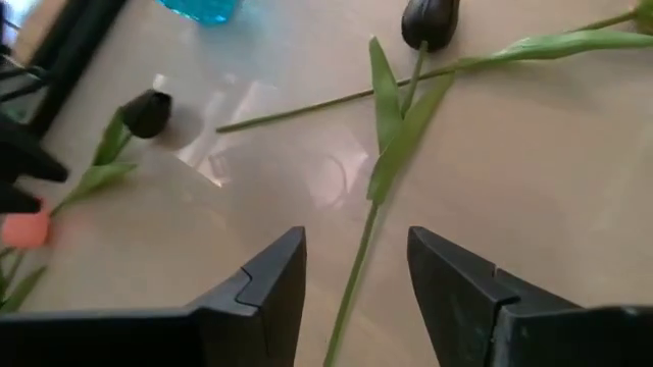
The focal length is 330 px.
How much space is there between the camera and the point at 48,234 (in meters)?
0.326

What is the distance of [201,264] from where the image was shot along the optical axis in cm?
25.4

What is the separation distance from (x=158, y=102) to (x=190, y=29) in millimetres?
96

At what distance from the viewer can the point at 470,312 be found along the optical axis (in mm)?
68

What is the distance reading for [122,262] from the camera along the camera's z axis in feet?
0.930

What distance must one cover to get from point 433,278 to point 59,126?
1.433 feet

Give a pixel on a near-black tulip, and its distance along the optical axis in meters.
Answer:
[431,20], 0.205 meters

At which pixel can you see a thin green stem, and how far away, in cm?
(351, 280), 21.2 cm

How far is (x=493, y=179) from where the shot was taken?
0.647 feet

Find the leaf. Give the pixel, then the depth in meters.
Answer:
[393,121], 0.209 meters

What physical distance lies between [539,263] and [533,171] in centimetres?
5.2

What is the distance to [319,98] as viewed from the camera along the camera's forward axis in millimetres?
254

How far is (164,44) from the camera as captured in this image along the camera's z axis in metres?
0.333

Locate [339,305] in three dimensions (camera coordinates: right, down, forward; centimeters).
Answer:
(0.4, 7.8, 21.1)

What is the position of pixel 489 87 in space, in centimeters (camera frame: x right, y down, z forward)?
(10.0, -6.2, 21.1)

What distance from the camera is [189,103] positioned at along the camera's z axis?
0.301 m

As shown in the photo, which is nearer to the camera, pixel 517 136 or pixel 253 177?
pixel 517 136

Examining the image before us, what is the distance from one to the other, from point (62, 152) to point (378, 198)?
0.346m

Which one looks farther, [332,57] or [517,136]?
[332,57]

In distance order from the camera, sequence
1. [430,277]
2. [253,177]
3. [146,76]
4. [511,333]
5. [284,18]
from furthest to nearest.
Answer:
[146,76] > [284,18] > [253,177] > [430,277] > [511,333]
